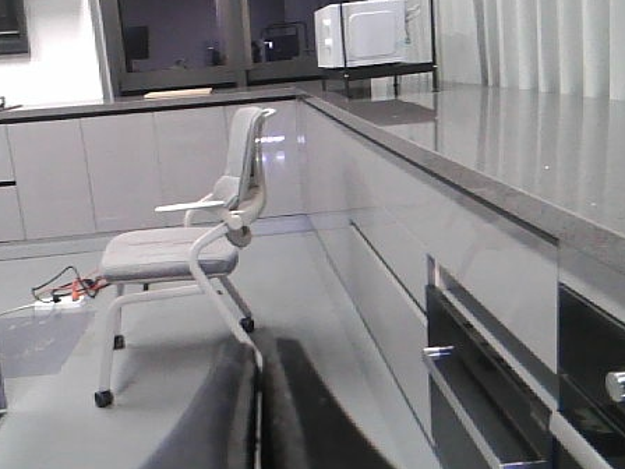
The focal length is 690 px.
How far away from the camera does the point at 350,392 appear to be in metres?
2.09

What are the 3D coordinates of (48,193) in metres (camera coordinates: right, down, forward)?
(-1.520, -0.237, 3.874)

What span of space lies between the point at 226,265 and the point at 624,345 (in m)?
1.51

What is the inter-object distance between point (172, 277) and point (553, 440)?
4.551 ft

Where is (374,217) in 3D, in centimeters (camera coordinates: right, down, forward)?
(17.6, -5.0, 198.3)

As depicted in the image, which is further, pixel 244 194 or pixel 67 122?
pixel 67 122

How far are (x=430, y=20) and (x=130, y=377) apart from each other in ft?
6.08

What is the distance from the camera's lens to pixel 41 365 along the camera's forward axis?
2.43 m

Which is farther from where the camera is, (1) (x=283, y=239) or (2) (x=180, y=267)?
(1) (x=283, y=239)

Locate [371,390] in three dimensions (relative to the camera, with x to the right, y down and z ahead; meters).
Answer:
(0.176, 0.466, 2.104)

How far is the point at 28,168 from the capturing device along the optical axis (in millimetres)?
3826

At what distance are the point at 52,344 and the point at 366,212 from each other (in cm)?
135.0

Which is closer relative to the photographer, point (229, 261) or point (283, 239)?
point (229, 261)

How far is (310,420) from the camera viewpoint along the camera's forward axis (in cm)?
9.0

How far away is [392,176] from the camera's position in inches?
65.93

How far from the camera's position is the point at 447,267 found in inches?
52.63

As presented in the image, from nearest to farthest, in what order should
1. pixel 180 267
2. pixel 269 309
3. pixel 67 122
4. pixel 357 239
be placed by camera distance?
pixel 180 267 → pixel 357 239 → pixel 269 309 → pixel 67 122

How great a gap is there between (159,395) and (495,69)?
161.0 cm

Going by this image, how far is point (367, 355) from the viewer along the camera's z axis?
233.9 cm

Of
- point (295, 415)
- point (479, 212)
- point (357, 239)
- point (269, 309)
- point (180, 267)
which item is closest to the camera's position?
point (295, 415)

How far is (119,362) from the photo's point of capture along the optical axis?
2413 mm

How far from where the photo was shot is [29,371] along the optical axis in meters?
2.37

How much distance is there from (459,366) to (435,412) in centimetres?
25.7
